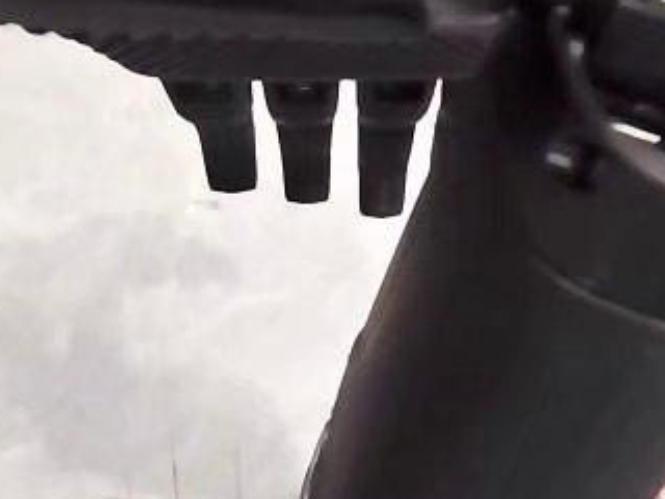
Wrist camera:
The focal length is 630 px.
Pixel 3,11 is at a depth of 6 cm.
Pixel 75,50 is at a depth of 53 cm.
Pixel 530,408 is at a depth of 6 cm.
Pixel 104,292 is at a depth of 54 cm.
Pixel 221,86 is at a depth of 14 cm.
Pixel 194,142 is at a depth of 49 cm.
